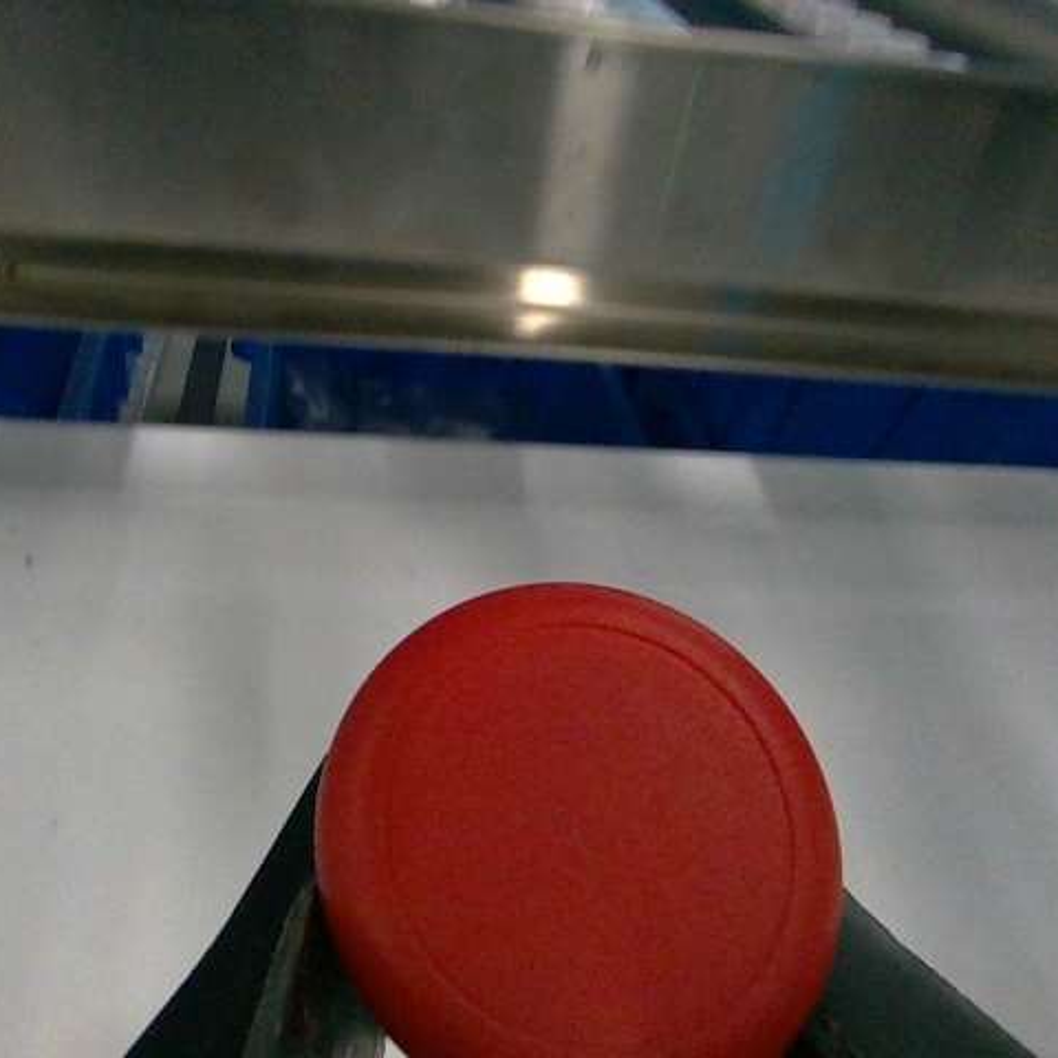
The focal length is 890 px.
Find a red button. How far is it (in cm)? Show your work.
Location: (580, 827)
Opposite edges: (316, 821), (836, 821)
Size in the image = 836 − 316 = 520 px
Real size ≈ 3.8 cm
Depth = focal length × real size / size in the image = 890 × 3.8 / 520 = 6.5 cm
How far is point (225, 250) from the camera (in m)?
0.256
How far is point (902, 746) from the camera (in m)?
0.320
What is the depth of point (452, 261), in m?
0.264
